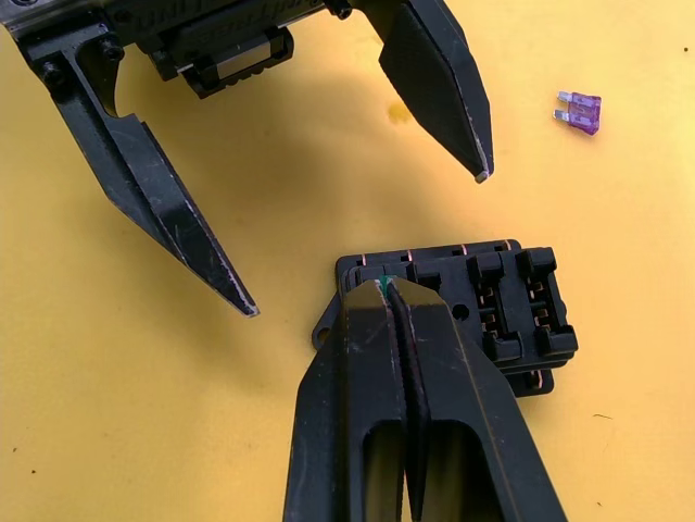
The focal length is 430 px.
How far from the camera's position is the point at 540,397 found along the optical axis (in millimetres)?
135

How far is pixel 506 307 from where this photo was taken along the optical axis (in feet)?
0.412

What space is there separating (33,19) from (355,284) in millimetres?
102

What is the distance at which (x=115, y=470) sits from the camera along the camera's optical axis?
0.361ft

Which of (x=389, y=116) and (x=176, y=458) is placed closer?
(x=176, y=458)

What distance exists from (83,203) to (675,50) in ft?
0.828

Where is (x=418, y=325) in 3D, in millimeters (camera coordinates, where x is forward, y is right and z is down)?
(72, 12, 12)

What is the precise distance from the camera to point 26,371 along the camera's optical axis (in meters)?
0.113

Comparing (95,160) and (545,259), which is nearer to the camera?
(95,160)

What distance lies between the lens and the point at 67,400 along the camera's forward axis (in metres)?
0.113

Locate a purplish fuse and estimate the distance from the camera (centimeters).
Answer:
(578, 112), 17.2 centimeters

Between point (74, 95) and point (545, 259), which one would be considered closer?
point (74, 95)

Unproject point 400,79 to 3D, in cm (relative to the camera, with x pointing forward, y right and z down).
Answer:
(13.8, 1.7, -5.7)

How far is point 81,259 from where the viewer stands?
12.3cm

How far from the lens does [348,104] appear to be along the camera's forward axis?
157 mm

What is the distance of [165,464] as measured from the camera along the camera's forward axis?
112 millimetres

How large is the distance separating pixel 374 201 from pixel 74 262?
95 millimetres

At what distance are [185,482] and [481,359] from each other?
90mm
